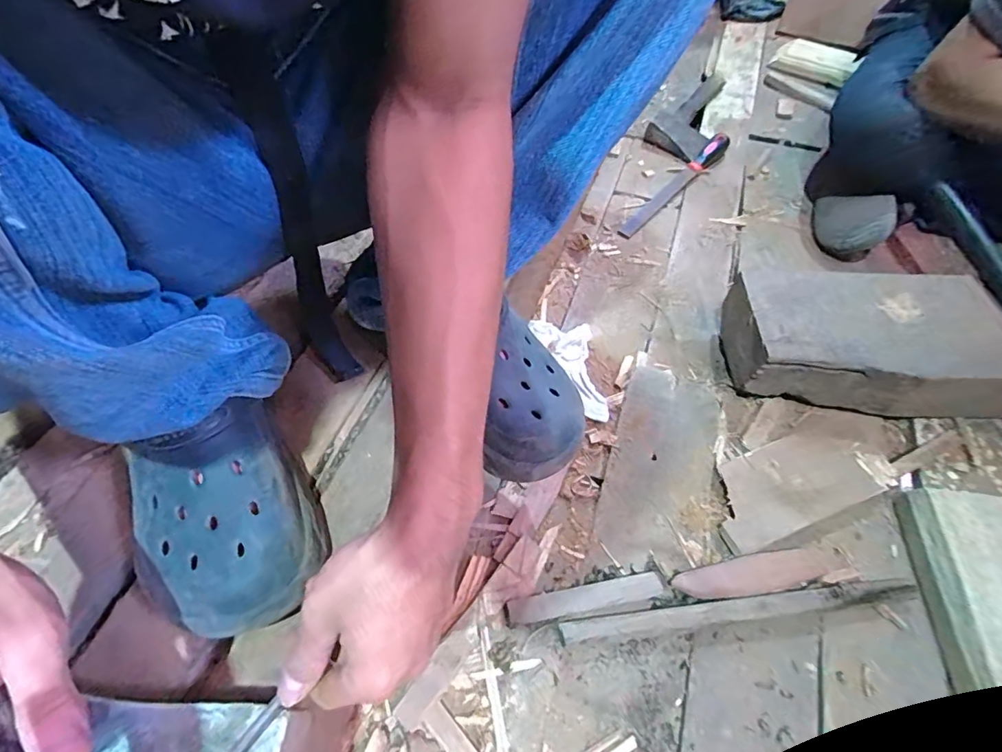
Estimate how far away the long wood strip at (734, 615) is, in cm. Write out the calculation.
Edge pixels: (561, 636), (911, 588)
Physical span ≈ 31.3 cm
Apparent span = √((911 - 561)² + (636 - 588)²) = 353 px
Focal length ≈ 520 px
Distance = focal length × physical span / apparent span = 520 × 31.3 / 353 = 46.1 cm
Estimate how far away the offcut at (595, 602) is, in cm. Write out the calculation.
Edge pixels: (507, 617), (665, 585)
Physical span ≈ 14.6 cm
Apparent span = √((665 - 507)² + (617 - 585)²) = 161 px
Distance = focal length × physical span / apparent span = 520 × 14.6 / 161 = 47.2 cm
